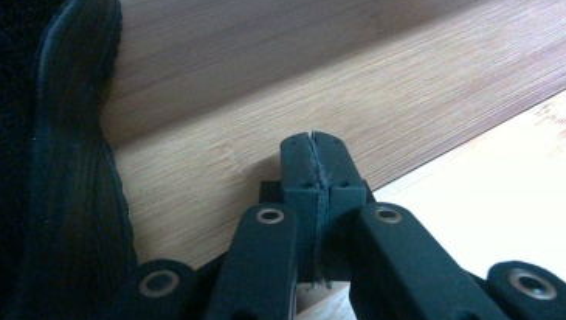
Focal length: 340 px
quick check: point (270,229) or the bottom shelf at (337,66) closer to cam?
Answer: point (270,229)
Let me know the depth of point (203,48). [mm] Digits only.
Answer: 152
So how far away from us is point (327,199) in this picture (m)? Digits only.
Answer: 0.08
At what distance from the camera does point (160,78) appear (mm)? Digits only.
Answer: 143
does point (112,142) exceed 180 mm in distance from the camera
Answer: Nope.
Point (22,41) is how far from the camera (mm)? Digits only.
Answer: 89
